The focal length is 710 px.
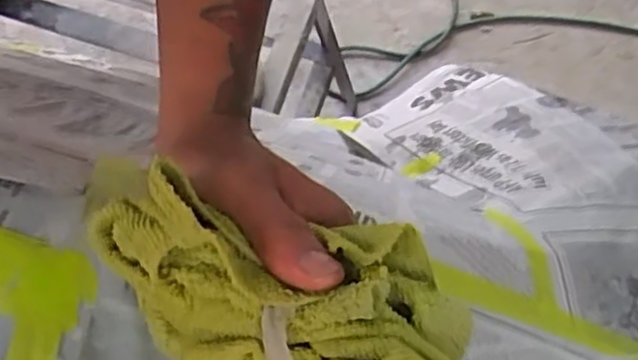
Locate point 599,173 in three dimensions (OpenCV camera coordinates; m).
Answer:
(0.221, -0.005, 0.551)

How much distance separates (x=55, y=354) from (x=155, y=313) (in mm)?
43

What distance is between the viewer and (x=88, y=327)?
1.025ft

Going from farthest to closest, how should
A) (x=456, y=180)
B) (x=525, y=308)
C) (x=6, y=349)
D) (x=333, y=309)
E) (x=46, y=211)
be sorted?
1. (x=456, y=180)
2. (x=525, y=308)
3. (x=46, y=211)
4. (x=6, y=349)
5. (x=333, y=309)

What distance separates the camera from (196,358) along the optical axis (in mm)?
277

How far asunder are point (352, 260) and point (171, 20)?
151 millimetres

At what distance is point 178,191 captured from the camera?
0.24m

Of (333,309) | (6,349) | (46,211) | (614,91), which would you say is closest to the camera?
(333,309)

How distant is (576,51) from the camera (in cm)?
177.4

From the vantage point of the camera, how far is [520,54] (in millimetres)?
1735

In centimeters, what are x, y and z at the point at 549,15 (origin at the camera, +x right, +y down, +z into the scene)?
(60.9, -43.4, 187.8)

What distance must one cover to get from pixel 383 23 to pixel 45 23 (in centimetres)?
88.5

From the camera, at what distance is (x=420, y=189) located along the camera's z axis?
0.60m

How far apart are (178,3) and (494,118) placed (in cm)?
39.1

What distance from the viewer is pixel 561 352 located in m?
0.43

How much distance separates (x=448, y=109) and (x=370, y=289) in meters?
0.48

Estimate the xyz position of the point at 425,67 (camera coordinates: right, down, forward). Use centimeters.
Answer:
(27.8, -29.1, 185.5)

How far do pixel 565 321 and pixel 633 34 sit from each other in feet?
5.18

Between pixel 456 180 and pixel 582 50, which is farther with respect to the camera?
pixel 582 50

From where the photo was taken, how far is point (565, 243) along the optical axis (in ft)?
1.57

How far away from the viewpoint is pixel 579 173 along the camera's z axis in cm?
55.4

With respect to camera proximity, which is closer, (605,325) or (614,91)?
(605,325)

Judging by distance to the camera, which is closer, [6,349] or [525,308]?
[6,349]
